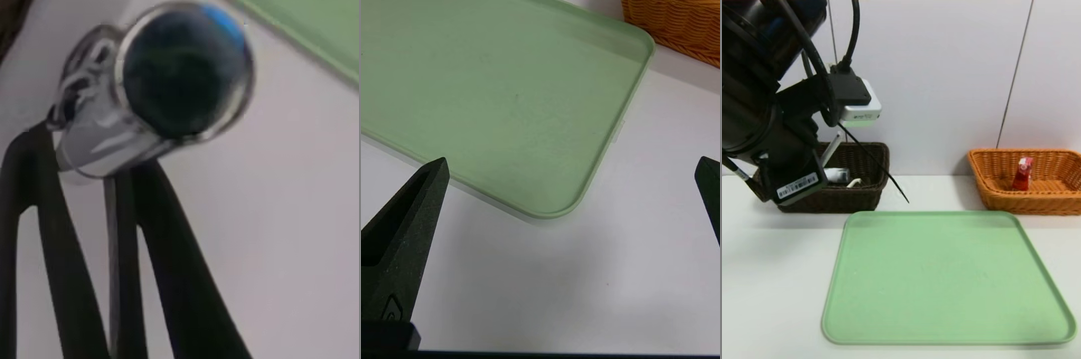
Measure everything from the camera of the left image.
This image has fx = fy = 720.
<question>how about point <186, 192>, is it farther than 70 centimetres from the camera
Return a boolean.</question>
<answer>false</answer>
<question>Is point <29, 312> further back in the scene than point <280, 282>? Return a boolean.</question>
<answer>true</answer>
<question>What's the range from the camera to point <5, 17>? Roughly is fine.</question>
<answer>35 centimetres from the camera.</answer>
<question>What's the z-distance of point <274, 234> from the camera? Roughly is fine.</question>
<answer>The depth is 35 centimetres.</answer>
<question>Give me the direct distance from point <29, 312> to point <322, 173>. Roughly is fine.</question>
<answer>They're about 19 centimetres apart.</answer>
